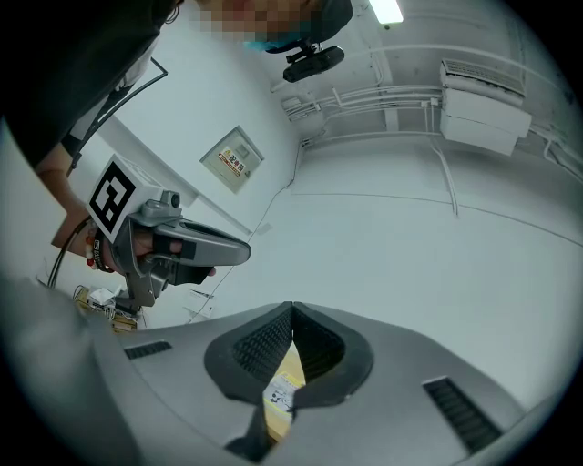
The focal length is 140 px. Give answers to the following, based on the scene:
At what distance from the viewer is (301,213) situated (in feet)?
4.847

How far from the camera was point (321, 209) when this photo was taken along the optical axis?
136.9 cm

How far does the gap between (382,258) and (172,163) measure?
1738 mm

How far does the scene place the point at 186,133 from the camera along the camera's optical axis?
2.723 ft

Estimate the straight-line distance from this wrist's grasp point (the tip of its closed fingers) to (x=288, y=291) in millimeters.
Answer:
1070

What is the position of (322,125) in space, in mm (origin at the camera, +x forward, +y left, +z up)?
(1612, -414, 1487)

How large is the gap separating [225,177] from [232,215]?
0.374 metres

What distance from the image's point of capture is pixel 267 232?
1574mm

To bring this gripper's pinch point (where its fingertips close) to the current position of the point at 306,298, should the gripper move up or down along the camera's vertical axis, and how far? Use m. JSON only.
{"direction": "down", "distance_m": 0.454}

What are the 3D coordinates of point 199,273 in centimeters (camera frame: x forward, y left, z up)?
(17.3, 13.4, -6.0)

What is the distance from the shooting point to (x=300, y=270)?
113.4cm

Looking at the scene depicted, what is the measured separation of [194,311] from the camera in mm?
1091

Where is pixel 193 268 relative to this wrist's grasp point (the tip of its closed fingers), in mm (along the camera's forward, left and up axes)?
(62, 134, 1)

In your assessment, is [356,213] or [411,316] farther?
[356,213]

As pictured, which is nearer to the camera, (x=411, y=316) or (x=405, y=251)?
(x=411, y=316)

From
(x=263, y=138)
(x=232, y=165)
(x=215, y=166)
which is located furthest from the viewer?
(x=263, y=138)

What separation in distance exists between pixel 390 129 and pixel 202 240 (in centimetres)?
223.2

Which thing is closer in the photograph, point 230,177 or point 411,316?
point 411,316

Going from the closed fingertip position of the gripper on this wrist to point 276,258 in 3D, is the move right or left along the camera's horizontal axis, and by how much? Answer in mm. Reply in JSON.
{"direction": "left", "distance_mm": 154}

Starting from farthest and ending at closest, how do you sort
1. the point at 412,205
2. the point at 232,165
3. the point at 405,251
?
the point at 232,165
the point at 412,205
the point at 405,251

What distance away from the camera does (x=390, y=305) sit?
2.303 feet

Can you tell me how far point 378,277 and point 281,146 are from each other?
1823 millimetres

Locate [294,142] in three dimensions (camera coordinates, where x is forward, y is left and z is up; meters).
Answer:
(1.838, -0.025, 1.333)

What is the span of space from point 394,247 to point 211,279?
5.502 ft

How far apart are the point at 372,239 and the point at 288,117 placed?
1.961m

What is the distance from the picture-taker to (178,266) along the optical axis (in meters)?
0.154

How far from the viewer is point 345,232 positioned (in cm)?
111.7
